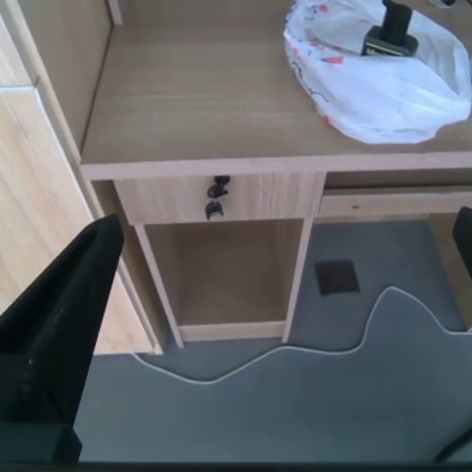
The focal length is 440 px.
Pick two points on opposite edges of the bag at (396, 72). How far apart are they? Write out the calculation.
True size ≈ 24.4 cm
Endpoints: (294, 72), (468, 72)
Size in the image = 468 − 294 = 174 px
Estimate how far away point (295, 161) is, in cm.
56.4
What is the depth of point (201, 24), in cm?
73.1
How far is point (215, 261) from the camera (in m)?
1.113
